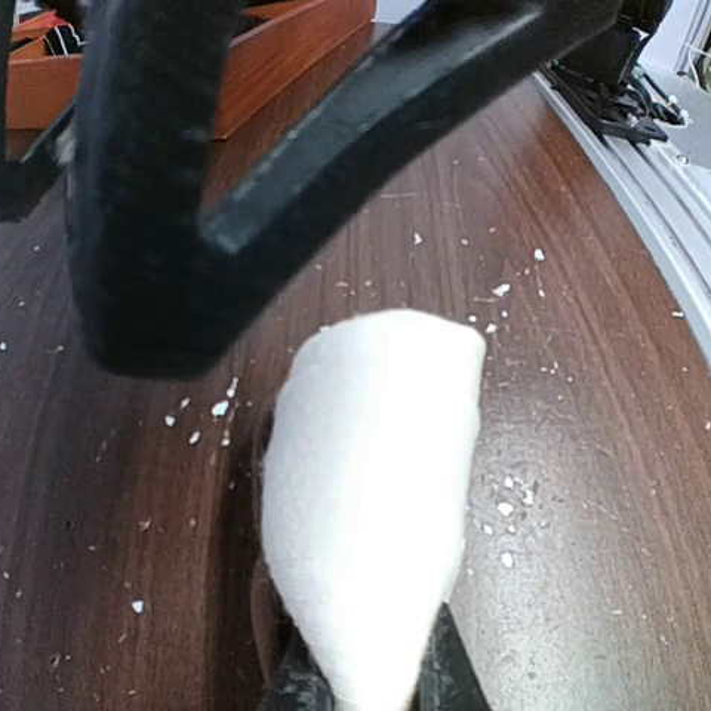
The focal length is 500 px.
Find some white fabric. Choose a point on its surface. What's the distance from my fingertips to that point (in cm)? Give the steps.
Where the fingertips would meet: pixel (374, 624), depth ~ 9.3 cm
White fabric: pixel (368, 459), depth ~ 8.4 cm
Forward = object depth - fingertip depth = 8.4 - 9.3 = -0.9 cm
Right of the fingertips ~ -0.1 cm
Down from the fingertips ~ -3.7 cm
Total distance = sqrt(forward**2 + right**2 + down**2) = sqrt((-0.9)**2 + (-0.1)**2 + (-3.7)**2) = 3.8 cm
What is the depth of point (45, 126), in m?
0.246
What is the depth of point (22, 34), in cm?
27.5
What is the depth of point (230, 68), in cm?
21.5
